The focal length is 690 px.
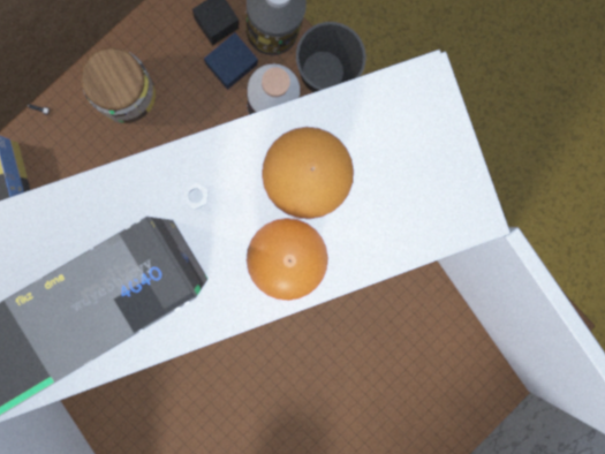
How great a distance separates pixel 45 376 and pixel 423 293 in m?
0.587

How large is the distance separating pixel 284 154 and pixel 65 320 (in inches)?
8.13

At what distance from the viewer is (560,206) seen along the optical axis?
1.855 meters

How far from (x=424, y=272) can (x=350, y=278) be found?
1.091 ft

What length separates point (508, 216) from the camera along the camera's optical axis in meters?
1.842

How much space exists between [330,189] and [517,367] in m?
0.480

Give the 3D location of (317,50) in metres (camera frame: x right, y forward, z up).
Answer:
(0.019, 0.887, 0.227)

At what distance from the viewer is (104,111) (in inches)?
31.49

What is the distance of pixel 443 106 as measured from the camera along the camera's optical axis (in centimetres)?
60.7

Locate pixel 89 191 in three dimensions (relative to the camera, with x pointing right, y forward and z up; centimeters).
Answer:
(-17.9, 58.0, 3.0)

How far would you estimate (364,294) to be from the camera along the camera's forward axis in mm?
903

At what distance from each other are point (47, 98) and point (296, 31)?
32.5cm

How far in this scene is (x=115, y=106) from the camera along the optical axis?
2.568 feet

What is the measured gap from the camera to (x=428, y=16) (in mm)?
1825

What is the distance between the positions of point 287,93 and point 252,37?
131mm

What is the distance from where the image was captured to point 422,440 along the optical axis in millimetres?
909

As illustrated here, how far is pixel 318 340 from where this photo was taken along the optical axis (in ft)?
2.944

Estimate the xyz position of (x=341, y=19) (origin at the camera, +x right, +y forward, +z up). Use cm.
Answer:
(10.2, 180.4, 54.3)
